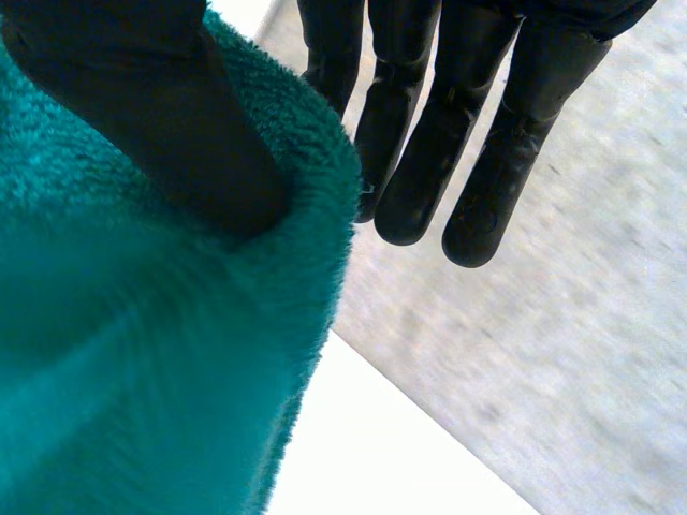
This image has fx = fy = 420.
Prompt: Work out how far point (615, 405) is from the camera's viewpoint. In cm, please. Just the number.
Response: 57.0

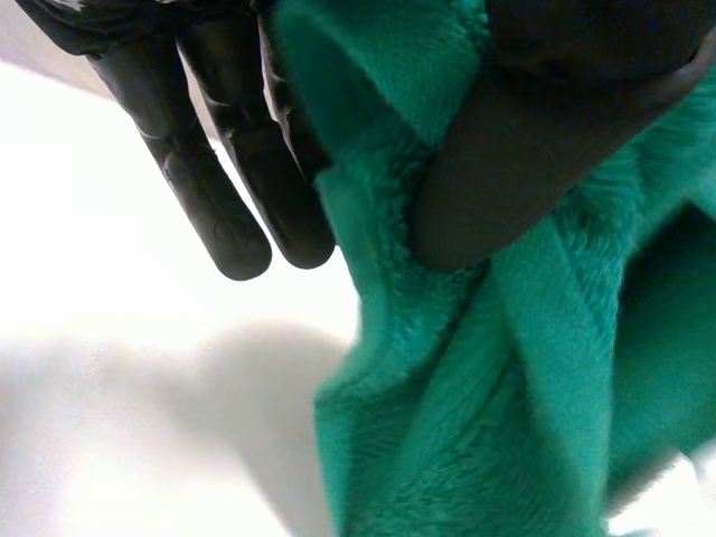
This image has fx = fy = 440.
Prompt: Work out how far point (30, 38) is from the camera's viewpoint. In cm, please. Just the number.
Response: 52.5

